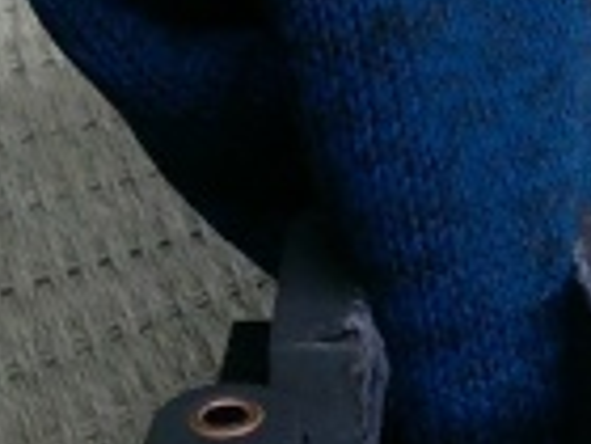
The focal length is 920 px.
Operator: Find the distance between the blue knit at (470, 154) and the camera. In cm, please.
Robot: about 8.5 cm
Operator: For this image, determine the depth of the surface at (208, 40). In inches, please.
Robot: about 3.9 in
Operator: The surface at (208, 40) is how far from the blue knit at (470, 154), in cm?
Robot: about 3.2 cm
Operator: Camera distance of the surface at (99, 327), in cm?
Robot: about 29.9 cm
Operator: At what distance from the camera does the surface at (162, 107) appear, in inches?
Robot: about 3.9 in
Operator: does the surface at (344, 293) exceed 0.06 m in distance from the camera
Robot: yes
